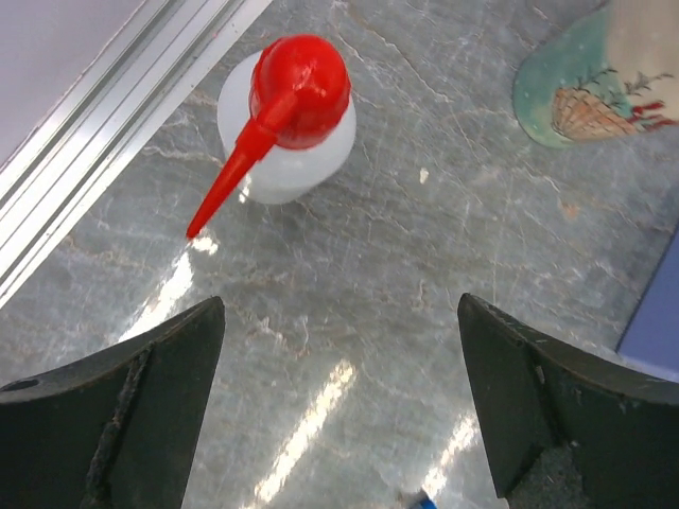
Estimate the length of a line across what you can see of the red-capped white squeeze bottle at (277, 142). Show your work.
True size ≈ 5.2 cm
Edge pixels: (219, 128), (345, 159)
Size in the image = √((345 − 219)² + (159 − 128)²) = 130 px
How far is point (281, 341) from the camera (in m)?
0.273
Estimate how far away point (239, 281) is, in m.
0.265
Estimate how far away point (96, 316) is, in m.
0.246
